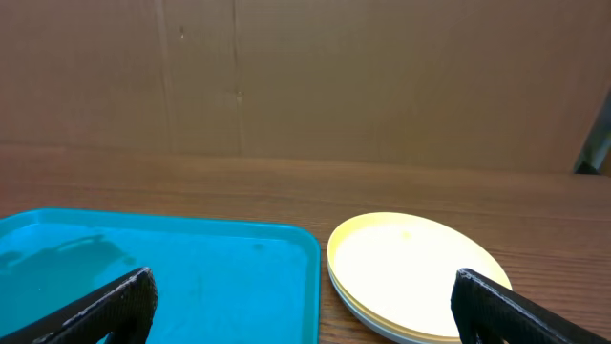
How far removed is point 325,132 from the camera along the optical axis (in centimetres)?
61.2

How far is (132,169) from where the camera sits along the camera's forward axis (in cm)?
57.7

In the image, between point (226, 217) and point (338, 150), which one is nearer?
point (226, 217)

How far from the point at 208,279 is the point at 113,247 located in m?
0.14

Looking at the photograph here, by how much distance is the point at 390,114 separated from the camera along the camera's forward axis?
0.58m

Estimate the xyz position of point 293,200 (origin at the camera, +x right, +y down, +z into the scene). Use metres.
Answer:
(-0.014, 0.046, 0.489)

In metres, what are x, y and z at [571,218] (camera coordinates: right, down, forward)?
(0.401, 0.071, 0.457)

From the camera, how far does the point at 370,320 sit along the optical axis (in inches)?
10.64

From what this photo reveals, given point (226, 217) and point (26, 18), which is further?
point (26, 18)

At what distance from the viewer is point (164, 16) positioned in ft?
1.81

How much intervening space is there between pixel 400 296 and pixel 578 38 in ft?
1.73

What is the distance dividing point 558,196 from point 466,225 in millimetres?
221

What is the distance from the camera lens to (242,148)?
0.64 meters

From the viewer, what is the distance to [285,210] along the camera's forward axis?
0.46 metres

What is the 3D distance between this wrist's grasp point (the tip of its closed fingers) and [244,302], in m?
0.24

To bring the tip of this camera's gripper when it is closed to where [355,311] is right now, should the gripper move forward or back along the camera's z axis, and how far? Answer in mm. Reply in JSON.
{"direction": "forward", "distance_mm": 186}

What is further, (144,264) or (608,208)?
(608,208)

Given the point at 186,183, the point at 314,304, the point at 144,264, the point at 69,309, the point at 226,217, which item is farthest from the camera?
the point at 186,183

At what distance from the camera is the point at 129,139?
2.161 feet

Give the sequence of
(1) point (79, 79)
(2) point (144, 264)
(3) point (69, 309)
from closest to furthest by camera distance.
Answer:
1. (3) point (69, 309)
2. (2) point (144, 264)
3. (1) point (79, 79)

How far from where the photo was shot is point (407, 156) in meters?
0.62

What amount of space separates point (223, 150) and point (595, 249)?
0.61 m

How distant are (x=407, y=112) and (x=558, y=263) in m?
0.33

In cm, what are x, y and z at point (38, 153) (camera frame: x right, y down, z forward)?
(-54.5, -3.6, 63.2)

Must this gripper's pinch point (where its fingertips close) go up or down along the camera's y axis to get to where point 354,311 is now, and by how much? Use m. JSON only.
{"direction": "down", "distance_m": 0.093}

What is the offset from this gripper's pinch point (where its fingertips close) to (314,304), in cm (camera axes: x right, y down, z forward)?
(1.2, 9.4, 20.3)

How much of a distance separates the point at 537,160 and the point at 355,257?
473mm
